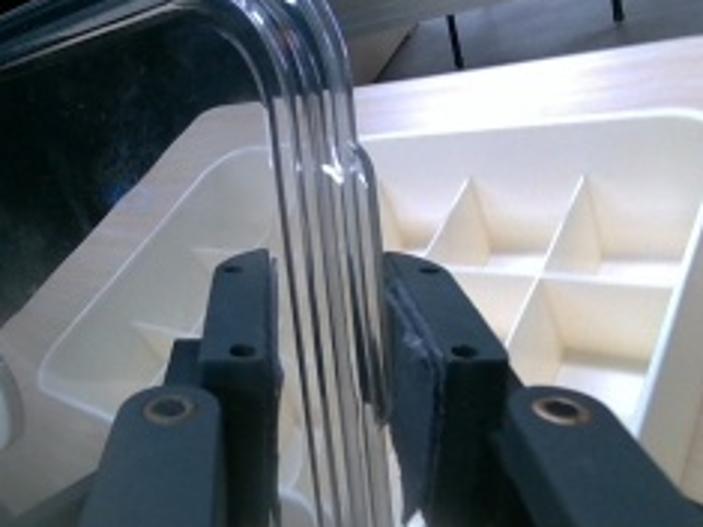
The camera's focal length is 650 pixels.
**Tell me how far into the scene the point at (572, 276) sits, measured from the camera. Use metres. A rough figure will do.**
~0.27m.

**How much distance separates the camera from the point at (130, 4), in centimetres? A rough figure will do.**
~12cm.

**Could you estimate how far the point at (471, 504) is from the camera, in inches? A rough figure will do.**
~3in.

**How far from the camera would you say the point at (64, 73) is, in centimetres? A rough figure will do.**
~17cm.

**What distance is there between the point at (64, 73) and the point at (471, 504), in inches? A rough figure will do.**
~6in.

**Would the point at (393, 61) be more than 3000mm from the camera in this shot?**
No.

